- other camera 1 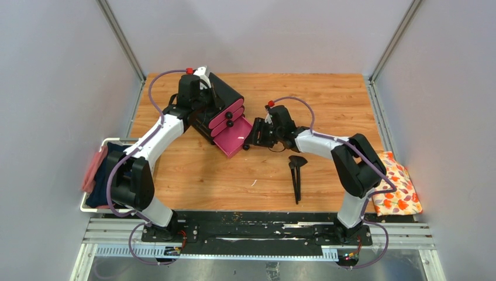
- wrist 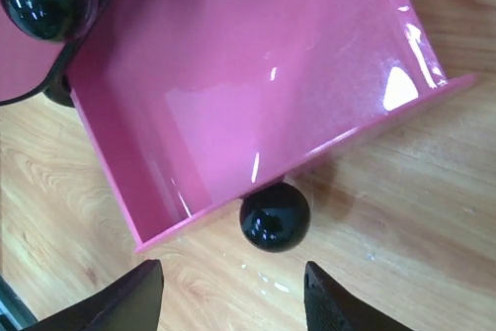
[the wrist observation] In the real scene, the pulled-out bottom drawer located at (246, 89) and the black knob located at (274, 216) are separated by 65mm, point to point.
